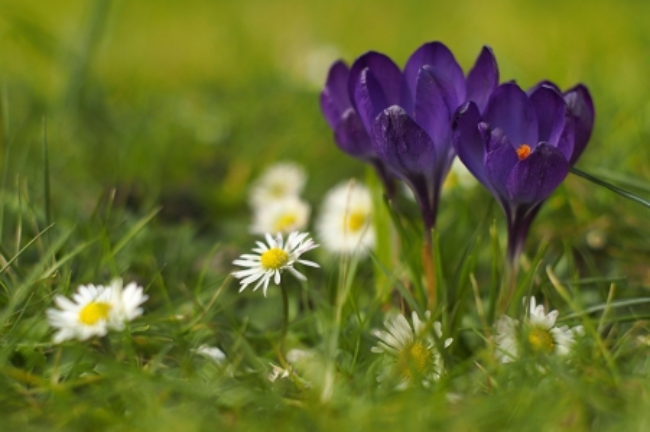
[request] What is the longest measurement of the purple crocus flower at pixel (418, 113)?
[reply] 2.0 in
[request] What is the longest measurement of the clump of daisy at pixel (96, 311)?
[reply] 1.0 in
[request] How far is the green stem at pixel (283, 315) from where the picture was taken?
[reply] 12.5 in
